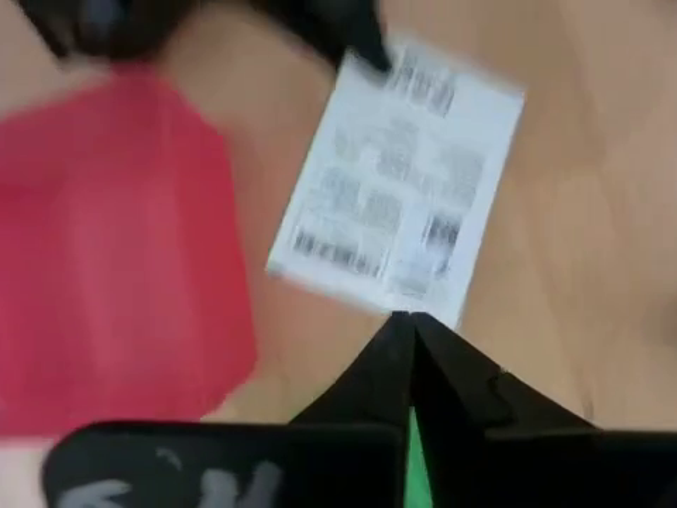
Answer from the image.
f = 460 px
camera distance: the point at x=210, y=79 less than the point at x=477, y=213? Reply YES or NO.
NO.
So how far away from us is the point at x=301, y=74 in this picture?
11.2 in.
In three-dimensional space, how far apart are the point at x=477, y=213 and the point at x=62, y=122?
9.5 in.
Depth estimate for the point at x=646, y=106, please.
8.6 in.
